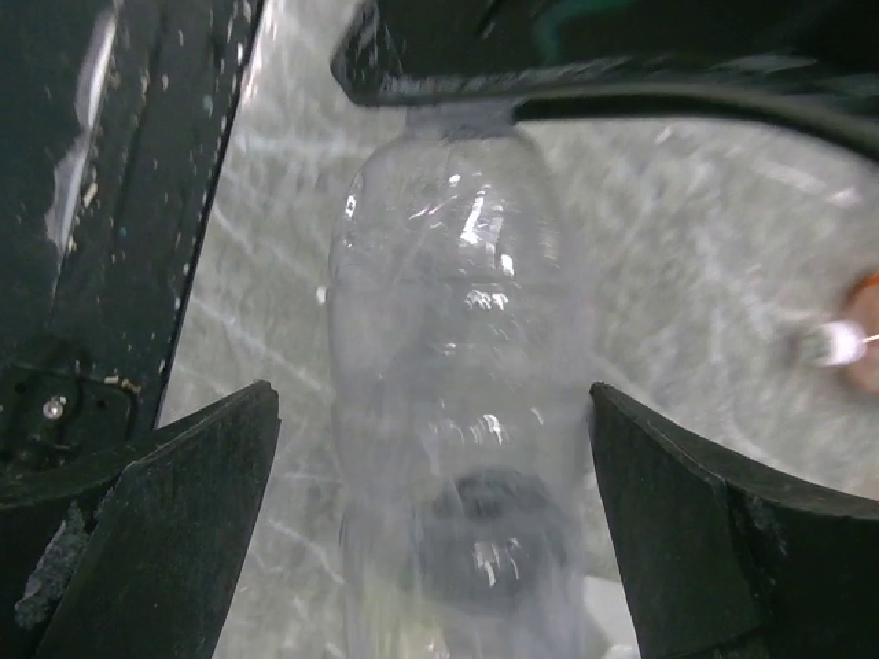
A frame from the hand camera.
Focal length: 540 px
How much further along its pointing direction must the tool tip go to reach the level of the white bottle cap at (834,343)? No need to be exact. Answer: about 15 cm
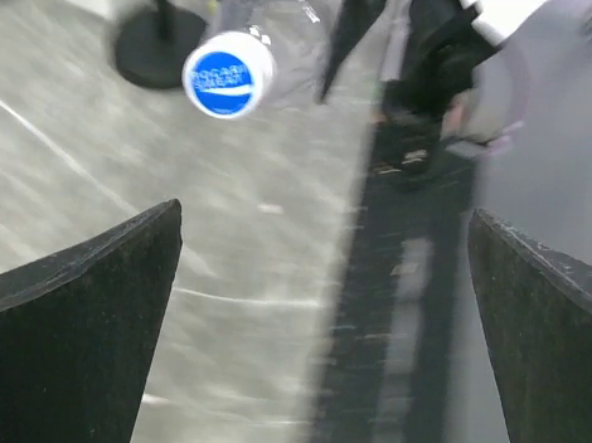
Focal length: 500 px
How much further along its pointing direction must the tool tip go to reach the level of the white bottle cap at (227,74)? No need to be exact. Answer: about 6 cm
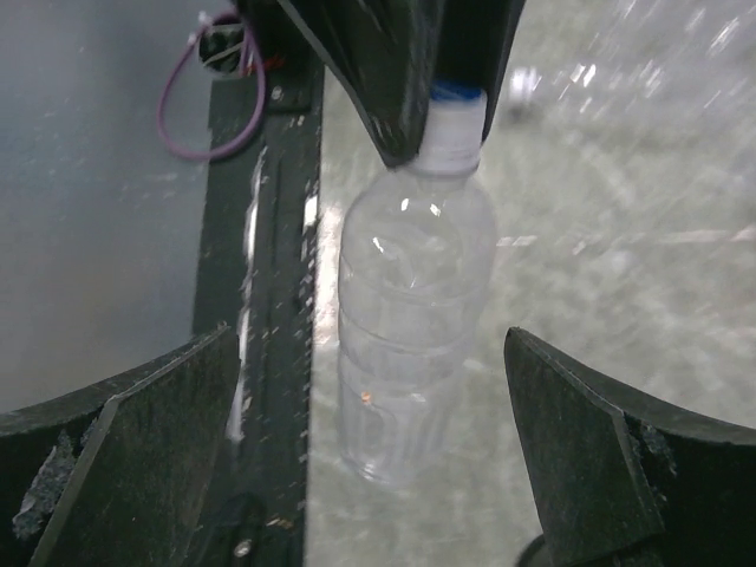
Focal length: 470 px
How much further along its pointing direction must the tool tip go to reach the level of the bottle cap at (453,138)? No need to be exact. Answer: about 5 cm
